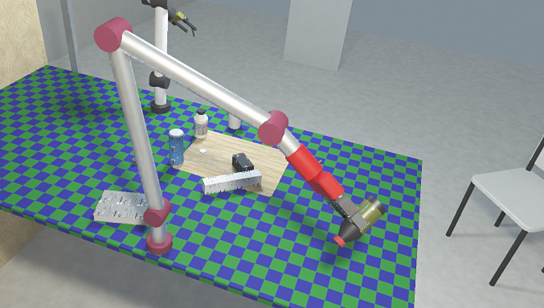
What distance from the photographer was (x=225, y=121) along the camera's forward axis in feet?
6.277

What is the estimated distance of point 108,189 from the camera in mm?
1482

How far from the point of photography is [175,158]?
1.600 m

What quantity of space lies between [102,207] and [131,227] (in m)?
0.116

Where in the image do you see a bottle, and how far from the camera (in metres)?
[200,124], 1.747 metres

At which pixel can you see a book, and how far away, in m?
[121,207], 1.379 m

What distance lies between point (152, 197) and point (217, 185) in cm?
36.4

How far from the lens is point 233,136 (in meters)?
1.829

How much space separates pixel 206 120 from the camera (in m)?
1.755

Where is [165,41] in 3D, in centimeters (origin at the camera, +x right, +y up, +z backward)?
(-43.2, 45.7, -177.5)

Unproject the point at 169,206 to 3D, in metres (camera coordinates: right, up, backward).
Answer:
(-0.289, -0.147, -1.237)

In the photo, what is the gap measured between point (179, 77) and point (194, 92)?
0.046 metres

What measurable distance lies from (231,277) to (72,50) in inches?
74.08

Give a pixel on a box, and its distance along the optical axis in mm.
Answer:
(242, 162), 1608 mm

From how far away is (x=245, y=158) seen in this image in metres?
1.634

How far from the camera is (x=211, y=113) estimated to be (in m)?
1.955

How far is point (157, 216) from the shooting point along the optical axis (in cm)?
119.3

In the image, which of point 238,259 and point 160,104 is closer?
point 238,259

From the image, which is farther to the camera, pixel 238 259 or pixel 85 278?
pixel 85 278

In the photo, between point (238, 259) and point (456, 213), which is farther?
point (456, 213)
